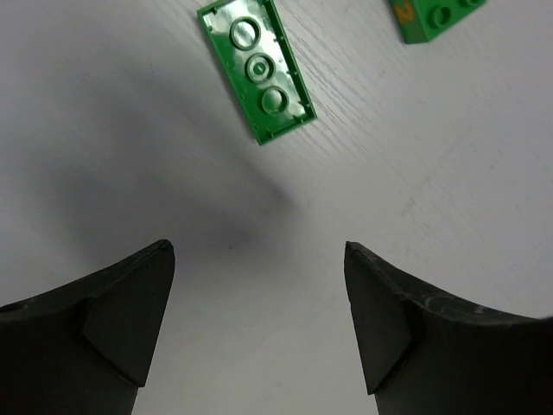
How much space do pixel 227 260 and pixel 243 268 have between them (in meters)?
0.011

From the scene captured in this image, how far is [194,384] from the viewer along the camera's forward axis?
0.238m

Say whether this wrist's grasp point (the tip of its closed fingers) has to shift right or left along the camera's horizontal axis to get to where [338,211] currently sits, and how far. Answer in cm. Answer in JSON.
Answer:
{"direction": "right", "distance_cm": 4.6}

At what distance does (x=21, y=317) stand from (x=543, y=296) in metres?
0.340

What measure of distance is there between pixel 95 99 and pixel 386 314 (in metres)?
0.154

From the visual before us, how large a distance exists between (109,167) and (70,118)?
0.092 feet

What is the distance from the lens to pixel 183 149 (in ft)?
0.571

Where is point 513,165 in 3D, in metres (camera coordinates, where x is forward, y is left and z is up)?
(0.215, -0.156, 0.029)

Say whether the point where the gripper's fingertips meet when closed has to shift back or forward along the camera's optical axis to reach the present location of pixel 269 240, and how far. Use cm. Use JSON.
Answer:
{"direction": "forward", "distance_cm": 5.5}

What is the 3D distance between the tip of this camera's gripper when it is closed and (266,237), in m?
0.053

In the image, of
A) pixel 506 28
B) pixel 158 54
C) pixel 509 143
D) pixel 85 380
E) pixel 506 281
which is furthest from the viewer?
pixel 506 281

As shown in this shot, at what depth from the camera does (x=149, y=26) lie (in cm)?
15.0

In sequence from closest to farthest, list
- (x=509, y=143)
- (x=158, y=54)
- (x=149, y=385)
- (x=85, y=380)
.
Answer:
(x=85, y=380) < (x=158, y=54) < (x=509, y=143) < (x=149, y=385)

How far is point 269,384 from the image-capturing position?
0.825ft

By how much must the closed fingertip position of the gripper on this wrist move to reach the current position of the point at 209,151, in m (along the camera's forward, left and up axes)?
(0.027, 0.026, 0.047)

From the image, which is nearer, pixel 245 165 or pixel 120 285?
pixel 120 285

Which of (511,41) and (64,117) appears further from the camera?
(511,41)

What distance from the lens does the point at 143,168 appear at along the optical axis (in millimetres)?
174

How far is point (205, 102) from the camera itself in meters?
0.167

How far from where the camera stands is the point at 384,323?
0.096 metres

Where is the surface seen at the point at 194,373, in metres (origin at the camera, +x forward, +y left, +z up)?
(0.234, 0.052, -0.112)

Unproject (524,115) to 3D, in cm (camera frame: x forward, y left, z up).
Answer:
(20.3, -15.4, 5.8)

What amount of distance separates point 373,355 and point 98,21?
0.564ft

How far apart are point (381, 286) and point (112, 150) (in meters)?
0.141

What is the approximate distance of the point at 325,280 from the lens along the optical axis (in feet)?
0.732

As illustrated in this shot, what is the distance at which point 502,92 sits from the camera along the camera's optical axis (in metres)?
0.194

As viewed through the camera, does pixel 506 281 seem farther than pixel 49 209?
Yes
